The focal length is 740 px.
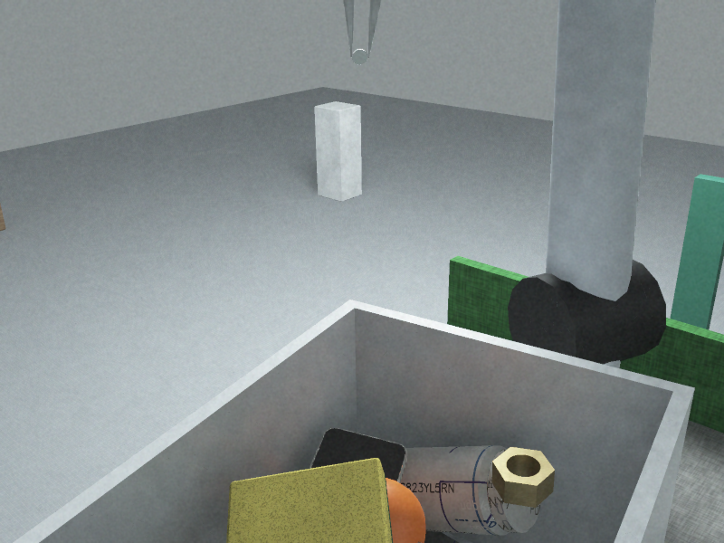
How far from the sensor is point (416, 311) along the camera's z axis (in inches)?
98.42

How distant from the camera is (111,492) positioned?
0.45m

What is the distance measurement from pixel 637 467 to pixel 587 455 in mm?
39

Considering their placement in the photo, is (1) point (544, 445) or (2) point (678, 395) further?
(1) point (544, 445)

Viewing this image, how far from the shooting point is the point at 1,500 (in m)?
1.67

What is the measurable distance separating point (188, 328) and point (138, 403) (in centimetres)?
42.8

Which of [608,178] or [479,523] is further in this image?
[608,178]

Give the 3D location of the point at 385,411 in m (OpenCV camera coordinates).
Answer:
(0.022, 0.132, 0.697)

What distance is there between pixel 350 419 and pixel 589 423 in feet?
0.75

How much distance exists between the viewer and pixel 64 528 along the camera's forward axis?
1.395 feet

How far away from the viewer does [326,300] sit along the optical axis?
258.5 cm

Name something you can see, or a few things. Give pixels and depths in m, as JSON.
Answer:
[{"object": "nut", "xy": [523, 486], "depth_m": 0.519}]

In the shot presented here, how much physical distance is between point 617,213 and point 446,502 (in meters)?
0.32

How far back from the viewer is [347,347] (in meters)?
0.68

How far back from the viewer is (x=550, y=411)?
1.974 feet

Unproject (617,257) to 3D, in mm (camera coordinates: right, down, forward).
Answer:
(249, -14, 719)

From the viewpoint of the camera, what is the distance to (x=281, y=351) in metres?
0.60

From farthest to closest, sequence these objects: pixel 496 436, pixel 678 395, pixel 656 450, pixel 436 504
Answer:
pixel 496 436 > pixel 436 504 > pixel 678 395 > pixel 656 450
